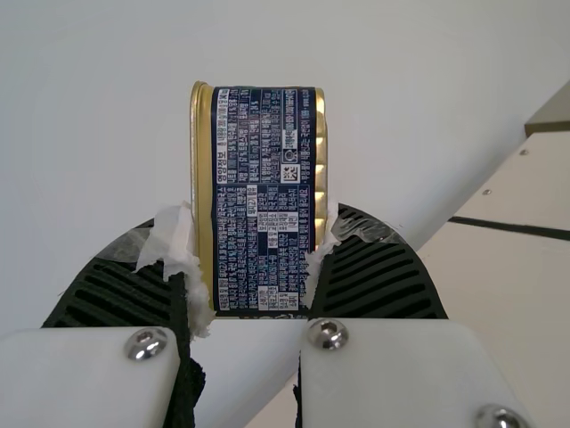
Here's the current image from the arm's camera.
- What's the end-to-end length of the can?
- 8 cm
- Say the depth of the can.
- 11 cm
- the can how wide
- 4 cm
